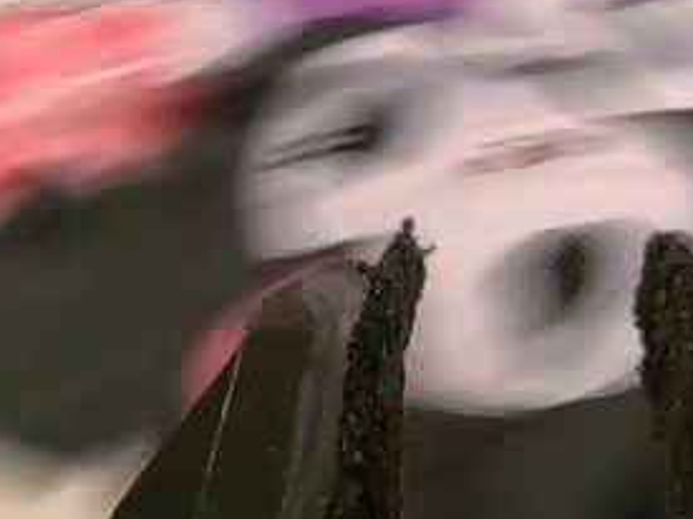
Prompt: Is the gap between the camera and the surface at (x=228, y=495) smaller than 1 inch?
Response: No

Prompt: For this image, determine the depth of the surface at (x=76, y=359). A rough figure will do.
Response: 8 inches

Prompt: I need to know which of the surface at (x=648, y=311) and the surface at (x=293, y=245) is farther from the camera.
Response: The surface at (x=293, y=245)

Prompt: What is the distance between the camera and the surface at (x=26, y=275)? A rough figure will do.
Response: 8 inches

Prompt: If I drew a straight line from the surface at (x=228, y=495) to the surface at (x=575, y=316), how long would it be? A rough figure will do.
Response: 4 inches

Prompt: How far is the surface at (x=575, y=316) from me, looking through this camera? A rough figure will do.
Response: 6 inches

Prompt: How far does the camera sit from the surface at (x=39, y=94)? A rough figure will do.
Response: 9 inches

